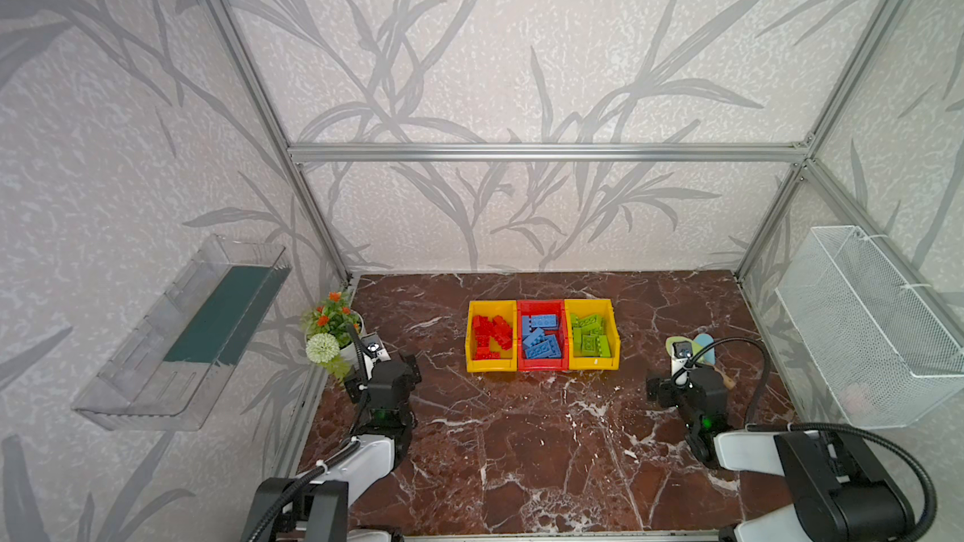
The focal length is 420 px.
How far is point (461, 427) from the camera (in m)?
0.933
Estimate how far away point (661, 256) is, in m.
1.239
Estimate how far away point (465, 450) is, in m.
0.898
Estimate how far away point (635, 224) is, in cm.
115.0
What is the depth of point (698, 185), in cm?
105.7
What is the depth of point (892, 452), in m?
0.453
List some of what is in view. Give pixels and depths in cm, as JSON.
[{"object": "green lego long", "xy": [585, 344], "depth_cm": 104.4}, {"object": "red middle bin", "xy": [527, 308], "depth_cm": 111.2}, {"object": "red lego", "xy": [484, 329], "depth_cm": 104.0}, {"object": "white wire basket", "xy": [893, 362], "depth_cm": 62.6}, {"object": "blue lego near bins", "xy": [537, 321], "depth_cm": 107.9}, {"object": "blue lego tilted", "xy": [539, 345], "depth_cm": 103.6}]
